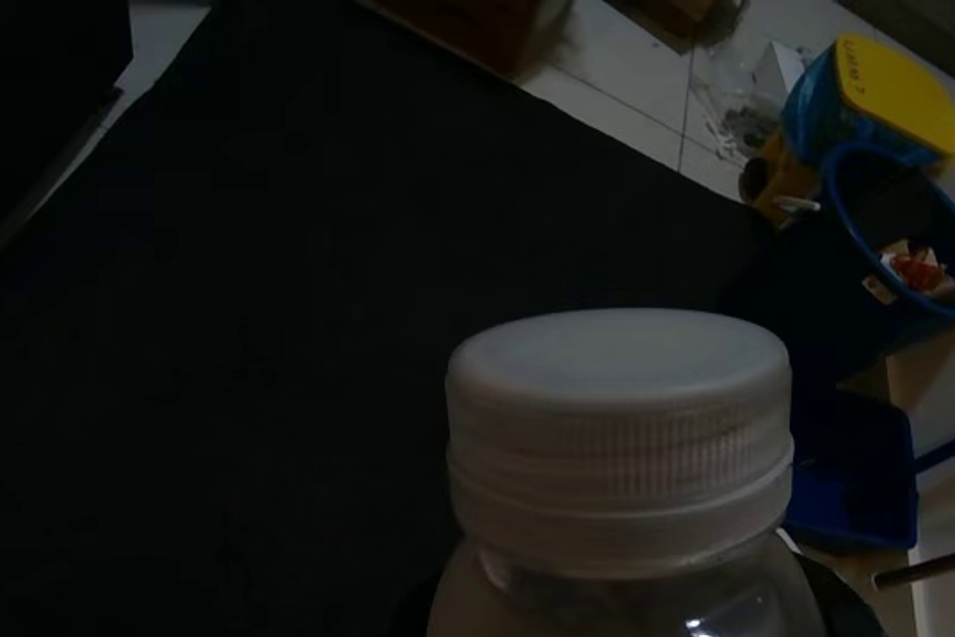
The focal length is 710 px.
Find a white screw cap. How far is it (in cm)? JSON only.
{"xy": [617, 436], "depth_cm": 6.2}
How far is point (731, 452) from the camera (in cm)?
6.4
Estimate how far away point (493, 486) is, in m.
0.07
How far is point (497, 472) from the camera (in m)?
0.07
